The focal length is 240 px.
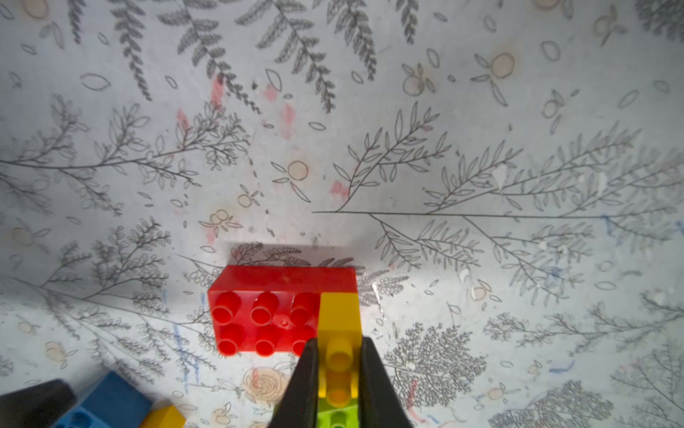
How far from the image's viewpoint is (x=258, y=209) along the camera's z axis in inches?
4.29

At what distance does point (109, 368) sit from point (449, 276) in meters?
0.198

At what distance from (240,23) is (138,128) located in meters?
0.058

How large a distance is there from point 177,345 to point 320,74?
15.1 centimetres

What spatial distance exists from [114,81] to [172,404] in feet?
0.555

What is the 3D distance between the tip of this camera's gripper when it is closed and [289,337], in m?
0.024

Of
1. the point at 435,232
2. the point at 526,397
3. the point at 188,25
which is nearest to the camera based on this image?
the point at 188,25

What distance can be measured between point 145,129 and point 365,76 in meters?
0.091

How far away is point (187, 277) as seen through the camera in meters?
0.120

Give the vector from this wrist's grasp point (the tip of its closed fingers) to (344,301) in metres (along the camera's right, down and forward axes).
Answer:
(0.002, -0.018, 0.001)

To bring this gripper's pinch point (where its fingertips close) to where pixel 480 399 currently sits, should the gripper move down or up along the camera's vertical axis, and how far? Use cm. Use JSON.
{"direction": "down", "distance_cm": 5.6}

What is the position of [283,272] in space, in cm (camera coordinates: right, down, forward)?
(-2.6, 2.6, 11.3)

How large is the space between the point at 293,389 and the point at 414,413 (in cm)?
12.6

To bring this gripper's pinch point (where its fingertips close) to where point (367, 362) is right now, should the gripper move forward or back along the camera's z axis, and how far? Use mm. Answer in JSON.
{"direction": "back", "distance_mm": 17}

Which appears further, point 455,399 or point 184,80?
point 455,399

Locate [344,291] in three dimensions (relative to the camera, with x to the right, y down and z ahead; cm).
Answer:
(0.3, 3.1, 10.2)

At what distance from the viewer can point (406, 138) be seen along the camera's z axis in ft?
0.326

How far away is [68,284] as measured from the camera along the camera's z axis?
0.121 m

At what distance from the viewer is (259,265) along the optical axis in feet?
0.386

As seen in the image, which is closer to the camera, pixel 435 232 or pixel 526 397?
pixel 435 232

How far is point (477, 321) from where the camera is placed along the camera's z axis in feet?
0.423

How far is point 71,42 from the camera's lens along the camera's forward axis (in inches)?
3.48

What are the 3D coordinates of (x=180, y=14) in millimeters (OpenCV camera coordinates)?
(-57, -67, 86)

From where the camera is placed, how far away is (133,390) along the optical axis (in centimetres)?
14.4

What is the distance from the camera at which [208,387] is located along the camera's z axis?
14.4cm

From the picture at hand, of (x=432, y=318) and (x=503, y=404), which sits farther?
(x=503, y=404)

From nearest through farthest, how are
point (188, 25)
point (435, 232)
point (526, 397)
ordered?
point (188, 25), point (435, 232), point (526, 397)
